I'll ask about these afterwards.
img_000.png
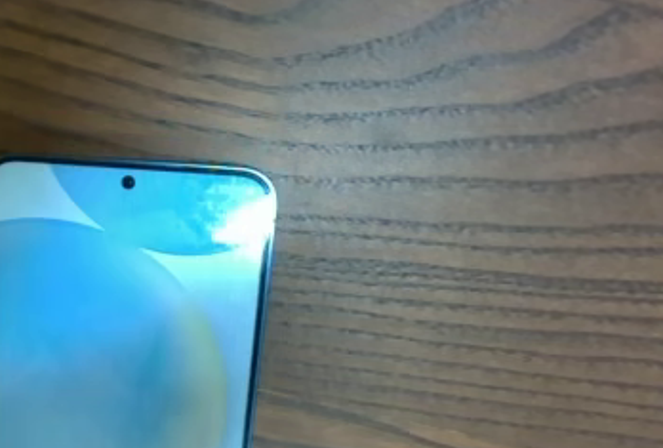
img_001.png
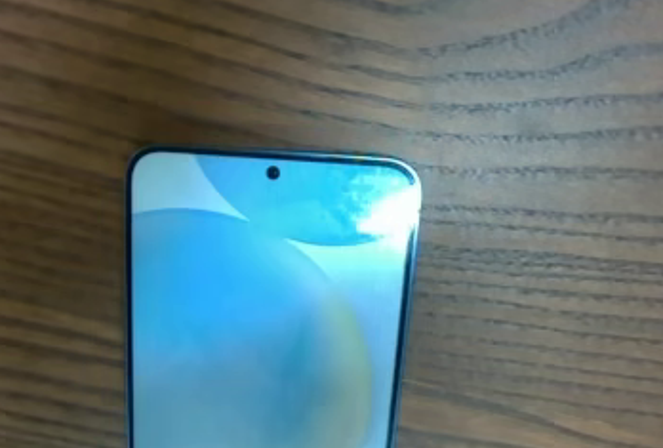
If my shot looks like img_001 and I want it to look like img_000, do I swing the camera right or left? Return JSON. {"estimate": "right"}
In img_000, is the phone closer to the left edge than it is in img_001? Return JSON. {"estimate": "yes"}
